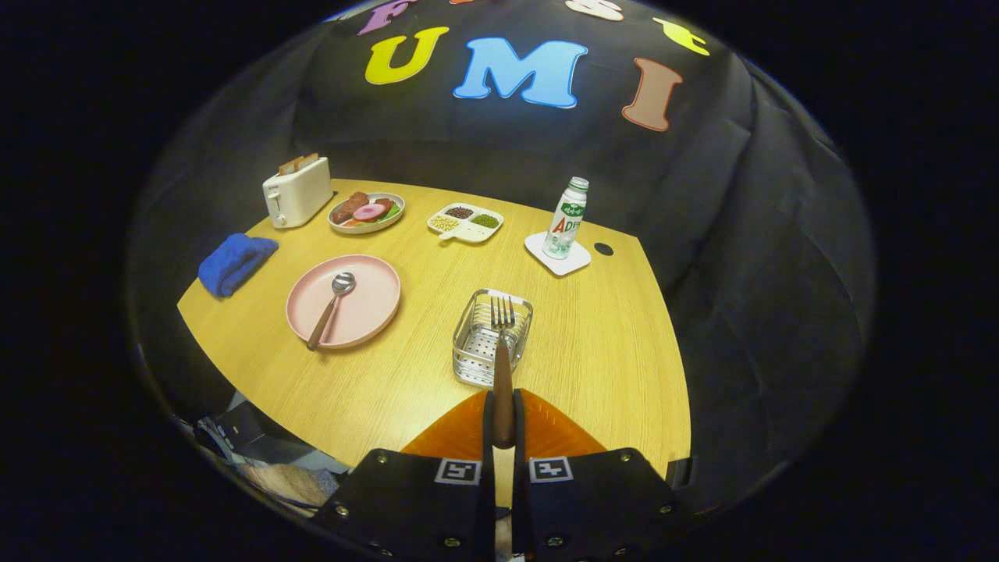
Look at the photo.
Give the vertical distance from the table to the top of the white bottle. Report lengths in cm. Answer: 21
